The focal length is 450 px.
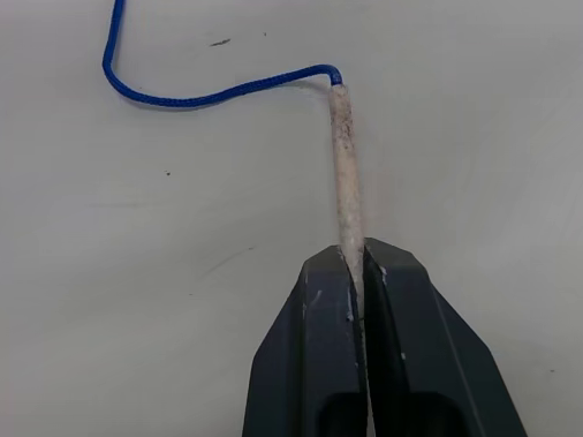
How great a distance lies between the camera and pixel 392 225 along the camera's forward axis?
0.336 ft

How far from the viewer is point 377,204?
104 millimetres

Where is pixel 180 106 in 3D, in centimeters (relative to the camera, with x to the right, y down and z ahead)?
(-3.1, -3.1, 12.7)

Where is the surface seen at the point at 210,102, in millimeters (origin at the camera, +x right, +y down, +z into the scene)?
(-23, -32, 127)

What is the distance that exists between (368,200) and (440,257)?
21mm

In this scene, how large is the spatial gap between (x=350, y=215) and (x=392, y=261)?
0.071 ft

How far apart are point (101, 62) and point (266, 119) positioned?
0.057m

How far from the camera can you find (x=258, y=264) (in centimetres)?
10.4

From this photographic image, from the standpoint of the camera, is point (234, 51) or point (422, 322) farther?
point (234, 51)

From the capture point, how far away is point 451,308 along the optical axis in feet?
0.243

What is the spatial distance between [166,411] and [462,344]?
5.8 centimetres

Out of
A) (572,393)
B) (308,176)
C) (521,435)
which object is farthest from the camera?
(308,176)

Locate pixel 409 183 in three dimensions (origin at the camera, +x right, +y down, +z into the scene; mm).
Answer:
(28, -8, 107)

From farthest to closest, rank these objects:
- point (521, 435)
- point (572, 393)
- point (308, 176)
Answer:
point (308, 176), point (572, 393), point (521, 435)

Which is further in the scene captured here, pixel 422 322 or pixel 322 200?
pixel 322 200

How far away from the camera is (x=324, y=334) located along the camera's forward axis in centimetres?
6.3

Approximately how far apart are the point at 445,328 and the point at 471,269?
3.5 cm

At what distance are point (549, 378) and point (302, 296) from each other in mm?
57

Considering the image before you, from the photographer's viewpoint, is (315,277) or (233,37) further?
(233,37)

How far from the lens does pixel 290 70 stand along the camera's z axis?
0.127 m

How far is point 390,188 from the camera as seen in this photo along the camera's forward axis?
106mm

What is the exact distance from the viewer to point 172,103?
127 mm

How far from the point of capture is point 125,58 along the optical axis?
0.137 metres
